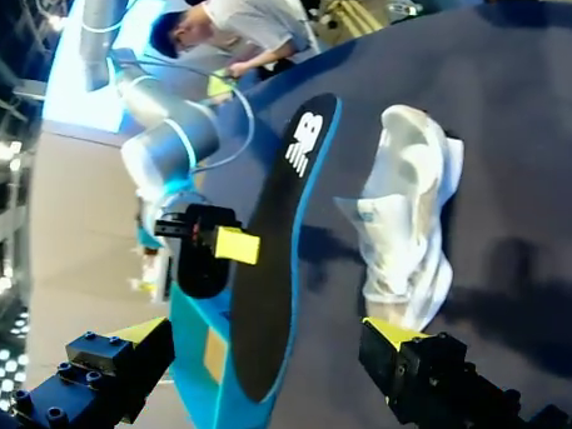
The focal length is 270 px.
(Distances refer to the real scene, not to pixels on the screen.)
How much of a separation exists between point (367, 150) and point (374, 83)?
138 mm

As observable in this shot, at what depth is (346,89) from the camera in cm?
48.5

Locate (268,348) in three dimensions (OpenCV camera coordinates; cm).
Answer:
(-1.1, 9.5, 17.1)

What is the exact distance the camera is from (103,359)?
0.183 ft

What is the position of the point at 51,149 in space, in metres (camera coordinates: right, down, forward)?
(-1.899, -0.562, 1.487)

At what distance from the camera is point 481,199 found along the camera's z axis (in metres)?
0.27

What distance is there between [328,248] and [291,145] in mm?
278

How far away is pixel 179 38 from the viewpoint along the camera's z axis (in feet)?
2.82

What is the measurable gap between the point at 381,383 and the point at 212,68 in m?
2.36

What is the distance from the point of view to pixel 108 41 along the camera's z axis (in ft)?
1.24

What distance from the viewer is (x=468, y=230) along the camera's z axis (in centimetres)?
27.4

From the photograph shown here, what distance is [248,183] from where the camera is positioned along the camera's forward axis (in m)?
0.72

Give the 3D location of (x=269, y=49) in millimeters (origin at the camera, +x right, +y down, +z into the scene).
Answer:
(-54, -660, 909)

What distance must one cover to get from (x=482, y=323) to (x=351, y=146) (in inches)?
13.94

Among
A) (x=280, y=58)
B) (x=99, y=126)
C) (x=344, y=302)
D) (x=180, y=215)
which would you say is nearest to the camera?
(x=180, y=215)

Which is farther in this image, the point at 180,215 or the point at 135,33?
the point at 135,33

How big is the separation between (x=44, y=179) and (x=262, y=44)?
2057mm

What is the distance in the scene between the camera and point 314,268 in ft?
1.55

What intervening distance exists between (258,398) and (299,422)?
1.161 feet

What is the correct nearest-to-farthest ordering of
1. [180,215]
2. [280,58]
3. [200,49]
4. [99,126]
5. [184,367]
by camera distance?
[180,215] → [184,367] → [280,58] → [99,126] → [200,49]

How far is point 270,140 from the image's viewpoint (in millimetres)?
670

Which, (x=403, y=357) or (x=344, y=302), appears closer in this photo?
(x=403, y=357)

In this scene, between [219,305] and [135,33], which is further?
[135,33]
